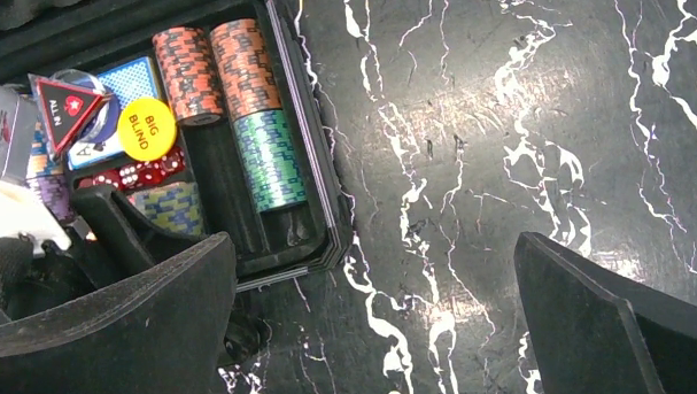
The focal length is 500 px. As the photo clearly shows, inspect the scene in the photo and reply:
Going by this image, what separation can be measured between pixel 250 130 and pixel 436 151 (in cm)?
13.6

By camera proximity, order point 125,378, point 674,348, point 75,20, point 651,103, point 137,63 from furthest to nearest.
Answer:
point 137,63
point 75,20
point 651,103
point 125,378
point 674,348

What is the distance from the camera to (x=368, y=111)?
38.1 cm

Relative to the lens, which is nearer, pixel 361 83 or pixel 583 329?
pixel 583 329

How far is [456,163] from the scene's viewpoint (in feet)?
1.20

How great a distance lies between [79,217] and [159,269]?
14.7 centimetres

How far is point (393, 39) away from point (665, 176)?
0.22 m

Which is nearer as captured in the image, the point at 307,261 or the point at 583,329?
the point at 583,329

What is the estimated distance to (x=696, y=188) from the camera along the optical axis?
0.33 meters

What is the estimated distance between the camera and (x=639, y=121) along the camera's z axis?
0.33 meters

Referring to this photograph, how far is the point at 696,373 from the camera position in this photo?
0.06m

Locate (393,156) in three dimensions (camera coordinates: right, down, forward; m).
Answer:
(0.035, -0.031, 0.378)

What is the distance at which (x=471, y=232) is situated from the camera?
1.201 ft

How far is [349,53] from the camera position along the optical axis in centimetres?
38.2

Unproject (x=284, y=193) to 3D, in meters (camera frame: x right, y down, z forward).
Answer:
(-0.044, -0.003, 0.352)

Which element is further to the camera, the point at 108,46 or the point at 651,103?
the point at 108,46

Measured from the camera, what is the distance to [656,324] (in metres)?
0.07

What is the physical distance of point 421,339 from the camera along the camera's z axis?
379 millimetres

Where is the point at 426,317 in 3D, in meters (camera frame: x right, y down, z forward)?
(0.060, 0.091, 0.377)

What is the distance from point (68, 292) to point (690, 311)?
24.0 centimetres

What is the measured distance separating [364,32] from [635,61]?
198 mm

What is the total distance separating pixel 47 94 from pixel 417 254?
12.06 inches

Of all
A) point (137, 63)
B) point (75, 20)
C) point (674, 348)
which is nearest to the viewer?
point (674, 348)
